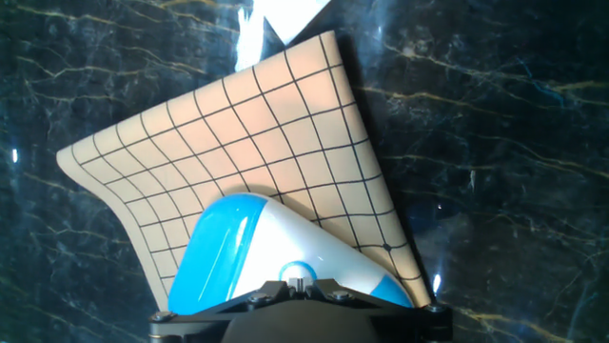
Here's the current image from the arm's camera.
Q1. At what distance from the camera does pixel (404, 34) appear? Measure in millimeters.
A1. Its depth is about 249mm.

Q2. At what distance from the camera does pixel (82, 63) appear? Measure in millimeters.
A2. Its depth is about 343mm.

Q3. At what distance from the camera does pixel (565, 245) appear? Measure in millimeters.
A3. Its depth is about 247mm.

